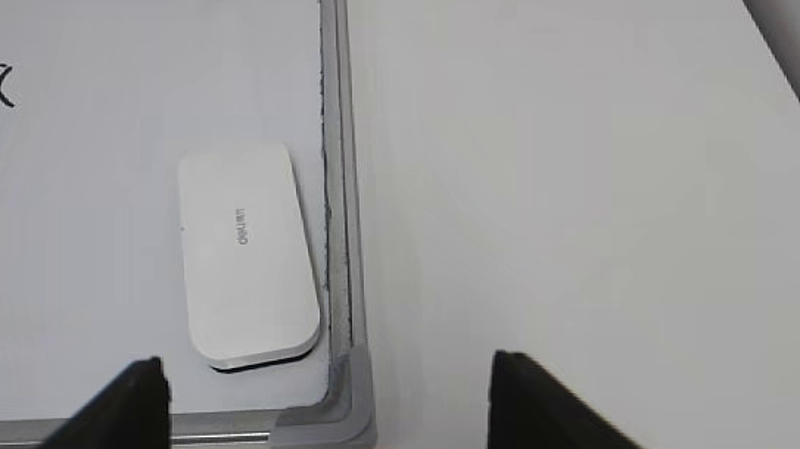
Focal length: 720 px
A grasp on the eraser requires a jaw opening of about 64 mm.
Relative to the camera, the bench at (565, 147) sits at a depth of 419 mm.
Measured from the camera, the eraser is 372 mm away.
